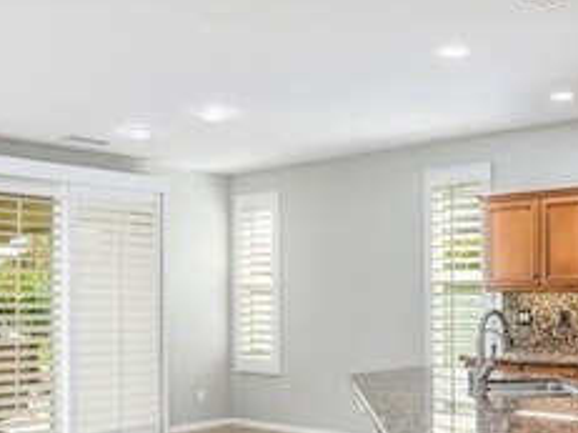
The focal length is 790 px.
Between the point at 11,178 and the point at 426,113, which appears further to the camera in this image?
the point at 11,178

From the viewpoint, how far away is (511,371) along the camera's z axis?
18.0 ft

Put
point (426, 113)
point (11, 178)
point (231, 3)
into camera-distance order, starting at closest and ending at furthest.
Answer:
point (231, 3), point (426, 113), point (11, 178)

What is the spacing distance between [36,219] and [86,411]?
5.76 feet

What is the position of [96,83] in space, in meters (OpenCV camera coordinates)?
(-1.19, -0.81, 5.37)

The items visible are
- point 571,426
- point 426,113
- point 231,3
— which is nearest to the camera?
point 571,426

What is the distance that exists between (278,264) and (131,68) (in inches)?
140

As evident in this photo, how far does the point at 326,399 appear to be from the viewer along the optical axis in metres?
7.53

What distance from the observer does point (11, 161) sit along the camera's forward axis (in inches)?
273

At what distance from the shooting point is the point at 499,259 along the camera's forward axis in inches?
235

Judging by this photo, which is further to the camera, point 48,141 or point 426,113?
point 48,141

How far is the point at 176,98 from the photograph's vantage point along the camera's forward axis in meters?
5.65

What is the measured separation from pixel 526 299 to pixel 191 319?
3738 mm

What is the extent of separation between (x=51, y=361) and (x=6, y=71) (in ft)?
9.67

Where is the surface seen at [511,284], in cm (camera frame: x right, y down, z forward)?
(171, 52, 585)

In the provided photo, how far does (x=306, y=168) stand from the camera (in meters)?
8.03

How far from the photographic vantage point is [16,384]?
270 inches

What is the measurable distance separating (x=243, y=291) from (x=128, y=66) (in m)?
4.02

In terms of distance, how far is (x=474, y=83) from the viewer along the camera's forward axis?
16.5ft

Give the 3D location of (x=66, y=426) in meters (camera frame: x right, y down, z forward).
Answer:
(-1.96, 1.90, 7.12)

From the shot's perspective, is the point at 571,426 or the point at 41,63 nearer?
the point at 571,426

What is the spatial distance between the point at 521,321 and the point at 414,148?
1891mm

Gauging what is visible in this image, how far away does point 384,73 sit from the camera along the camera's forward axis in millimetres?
4894
